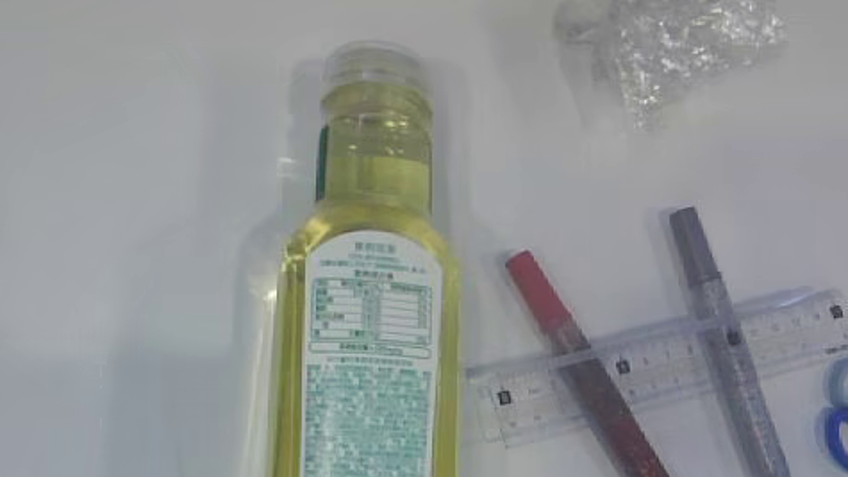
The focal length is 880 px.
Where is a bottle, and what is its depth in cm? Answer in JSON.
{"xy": [368, 368], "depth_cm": 27.3}
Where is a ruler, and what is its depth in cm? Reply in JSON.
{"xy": [518, 401], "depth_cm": 33.3}
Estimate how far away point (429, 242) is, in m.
0.29
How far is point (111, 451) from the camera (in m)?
0.31
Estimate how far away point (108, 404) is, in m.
0.31
